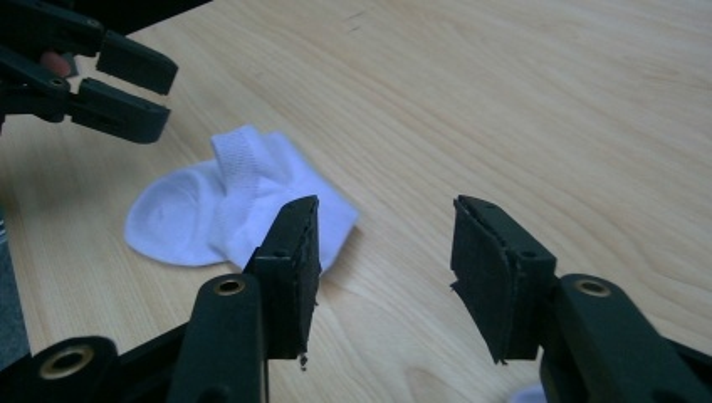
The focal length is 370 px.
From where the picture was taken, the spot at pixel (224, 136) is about 20cm away.
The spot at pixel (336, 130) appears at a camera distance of 25cm.
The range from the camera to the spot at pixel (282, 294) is 7cm.
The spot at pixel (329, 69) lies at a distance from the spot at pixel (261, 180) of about 14cm.
